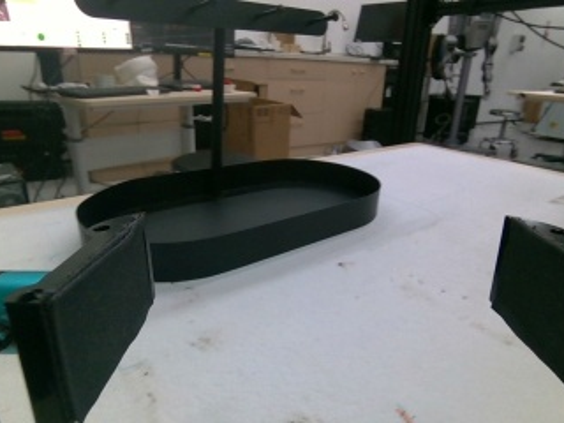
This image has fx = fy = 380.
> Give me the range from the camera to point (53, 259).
Approximately 290 mm
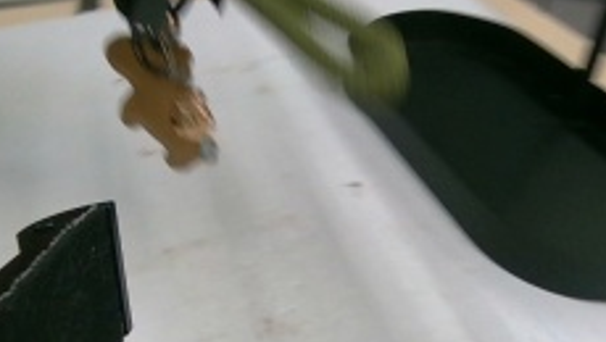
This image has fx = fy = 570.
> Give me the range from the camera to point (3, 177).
Approximately 356 mm
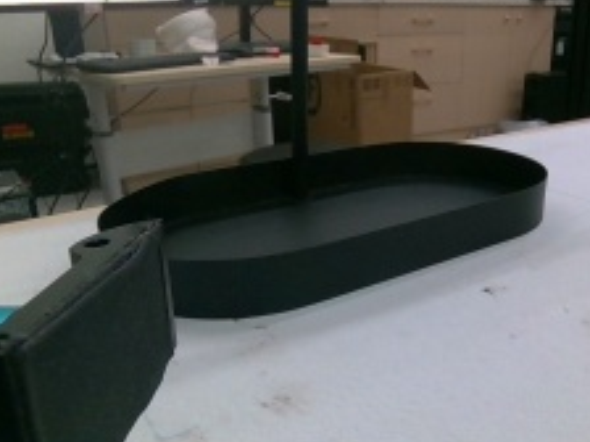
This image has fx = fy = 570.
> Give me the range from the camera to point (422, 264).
Approximately 309 mm
